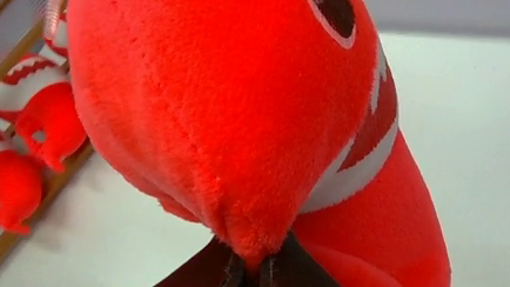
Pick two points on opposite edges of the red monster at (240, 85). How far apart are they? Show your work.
Real size ~ 7.3 cm
Opposite edges: (89, 135), (379, 41)
Apparent size = sqrt((379 - 89)**2 + (135 - 41)**2) = 305 px
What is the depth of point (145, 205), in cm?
58.2
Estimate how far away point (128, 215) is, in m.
0.585
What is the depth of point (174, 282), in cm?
8.5
